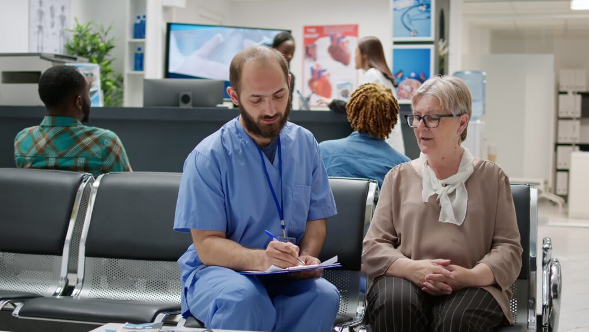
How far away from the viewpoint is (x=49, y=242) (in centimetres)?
239

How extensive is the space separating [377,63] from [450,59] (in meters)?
3.59

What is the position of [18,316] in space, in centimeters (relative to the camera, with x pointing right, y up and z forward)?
(-91, -49, 211)

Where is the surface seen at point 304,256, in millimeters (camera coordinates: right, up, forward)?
(28, -253, 1785)

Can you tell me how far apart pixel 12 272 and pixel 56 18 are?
17.9 ft

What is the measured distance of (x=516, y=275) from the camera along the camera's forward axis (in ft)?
6.29

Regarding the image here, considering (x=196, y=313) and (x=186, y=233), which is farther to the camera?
(x=186, y=233)

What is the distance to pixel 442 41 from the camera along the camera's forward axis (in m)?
6.91

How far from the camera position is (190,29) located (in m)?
7.88

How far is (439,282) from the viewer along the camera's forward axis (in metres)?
1.83

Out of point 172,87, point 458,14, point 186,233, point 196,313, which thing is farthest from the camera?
point 458,14

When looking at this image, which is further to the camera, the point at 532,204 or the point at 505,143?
the point at 505,143

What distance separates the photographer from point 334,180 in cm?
227

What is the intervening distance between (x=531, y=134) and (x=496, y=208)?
28.0 feet

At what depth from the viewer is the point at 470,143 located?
7.01 m

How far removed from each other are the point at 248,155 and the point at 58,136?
4.14 ft

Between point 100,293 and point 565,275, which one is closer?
point 100,293

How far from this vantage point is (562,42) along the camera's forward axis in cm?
1107

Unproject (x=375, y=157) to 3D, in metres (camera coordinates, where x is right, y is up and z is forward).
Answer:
(0.34, 0.03, 2.64)

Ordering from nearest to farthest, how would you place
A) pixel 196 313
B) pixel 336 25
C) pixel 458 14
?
pixel 196 313 < pixel 458 14 < pixel 336 25

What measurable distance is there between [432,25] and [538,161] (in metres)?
4.37

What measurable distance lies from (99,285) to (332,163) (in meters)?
1.04

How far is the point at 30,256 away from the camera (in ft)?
8.06
